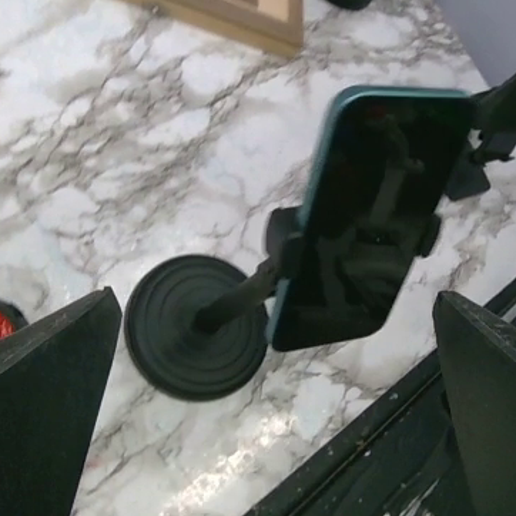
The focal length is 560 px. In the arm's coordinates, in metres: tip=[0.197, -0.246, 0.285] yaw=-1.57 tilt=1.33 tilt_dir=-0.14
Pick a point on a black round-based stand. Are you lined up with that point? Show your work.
Black round-based stand: pixel (195, 320)
Going straight down, the gripper lands at: (79, 411)
Error right in the image: about 0.069 m
Error up in the image: about 0.068 m
Image right, in the arm's axes = (cos(yaw), sin(yaw)) = (cos(-1.57), sin(-1.57)) = (0.001, -1.000)
Image up, in the arm's axes = (-sin(yaw), cos(yaw)) = (1.000, 0.001)
Move = error right * image right + error up * image up = 0.069 * (0.001, -1.000) + 0.068 * (1.000, 0.001) = (0.068, -0.069) m
Goal = tip + move = (0.197, -0.246) + (0.068, -0.069) = (0.265, -0.315) m
Length of the move = sqrt(0.068^2 + (-0.069)^2) = 0.097 m
Lined up (within 0.02 m)? 0.097 >= 0.02, so no
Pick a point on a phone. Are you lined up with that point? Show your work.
Phone: pixel (391, 143)
Going straight down, the gripper lands at: (79, 411)
Error right in the image: about 0.059 m
Error up in the image: about 0.081 m
Image right, in the arm's axes = (cos(yaw), sin(yaw)) = (cos(-1.57), sin(-1.57)) = (0.001, -1.000)
Image up, in the arm's axes = (-sin(yaw), cos(yaw)) = (1.000, 0.001)
Move = error right * image right + error up * image up = 0.059 * (0.001, -1.000) + 0.081 * (1.000, 0.001) = (0.081, -0.059) m
Goal = tip + move = (0.197, -0.246) + (0.081, -0.059) = (0.278, -0.305) m
Length of the move = sqrt(0.081^2 + (-0.059)^2) = 0.100 m
Lined up (within 0.02 m)? 0.100 >= 0.02, so no
